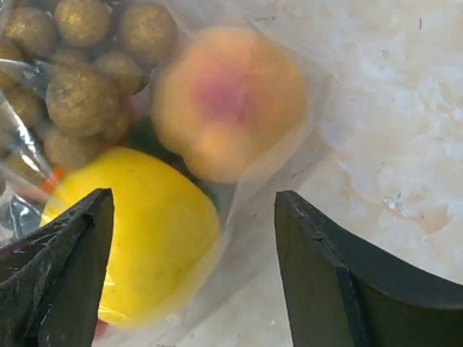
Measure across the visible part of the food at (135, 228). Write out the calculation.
Physical size ≈ 7.3 cm
Edge pixels: (94, 161), (183, 305)
Apparent size = sqrt((183 - 94)^2 + (305 - 161)^2) = 169 px
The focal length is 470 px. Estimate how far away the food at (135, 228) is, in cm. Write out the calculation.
Depth = focal length * physical size / apparent size = 470 * 7.3 / 169 = 20.3 cm
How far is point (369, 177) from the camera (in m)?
0.289
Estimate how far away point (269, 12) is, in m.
0.321
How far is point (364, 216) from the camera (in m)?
0.284
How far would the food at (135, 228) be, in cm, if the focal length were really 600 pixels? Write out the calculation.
Depth = focal length * physical size / apparent size = 600 * 7.3 / 169 = 25.9 cm
